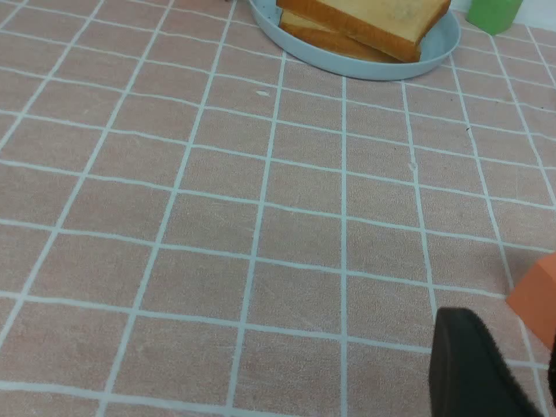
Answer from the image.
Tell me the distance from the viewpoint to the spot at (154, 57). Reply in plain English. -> Maybe 39.4 centimetres.
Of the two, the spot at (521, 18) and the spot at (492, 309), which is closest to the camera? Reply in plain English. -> That's the spot at (492, 309).
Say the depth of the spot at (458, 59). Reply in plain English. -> 46.9 centimetres.
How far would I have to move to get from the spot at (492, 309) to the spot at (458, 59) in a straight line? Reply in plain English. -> The distance is about 27.4 centimetres.
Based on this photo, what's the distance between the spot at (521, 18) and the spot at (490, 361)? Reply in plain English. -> approx 53.7 centimetres
